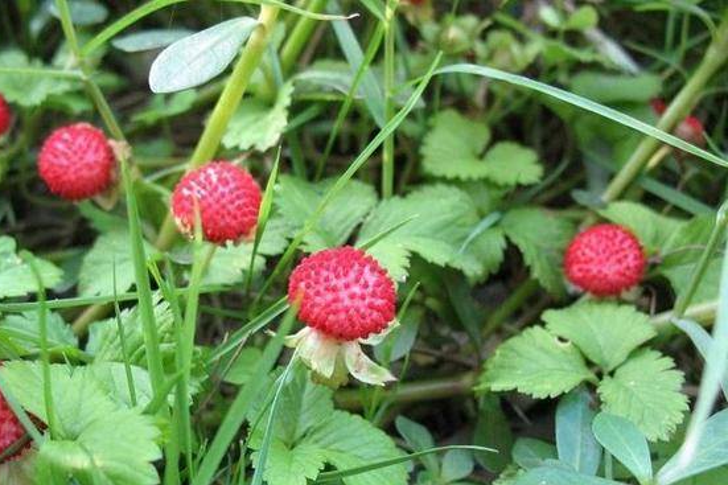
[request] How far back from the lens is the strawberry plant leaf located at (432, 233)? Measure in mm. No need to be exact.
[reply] 227 mm
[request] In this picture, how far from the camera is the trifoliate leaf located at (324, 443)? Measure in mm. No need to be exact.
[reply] 202 mm
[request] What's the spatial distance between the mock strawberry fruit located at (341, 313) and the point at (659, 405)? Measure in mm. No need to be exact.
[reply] 46 mm
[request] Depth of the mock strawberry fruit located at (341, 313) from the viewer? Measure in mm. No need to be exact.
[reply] 191 mm
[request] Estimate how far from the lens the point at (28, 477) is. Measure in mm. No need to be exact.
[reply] 185 mm
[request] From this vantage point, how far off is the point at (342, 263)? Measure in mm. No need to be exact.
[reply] 194 mm
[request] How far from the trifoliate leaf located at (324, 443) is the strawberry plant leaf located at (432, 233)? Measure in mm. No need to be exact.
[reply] 42 mm
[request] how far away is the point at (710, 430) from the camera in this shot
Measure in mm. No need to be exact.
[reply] 189 mm
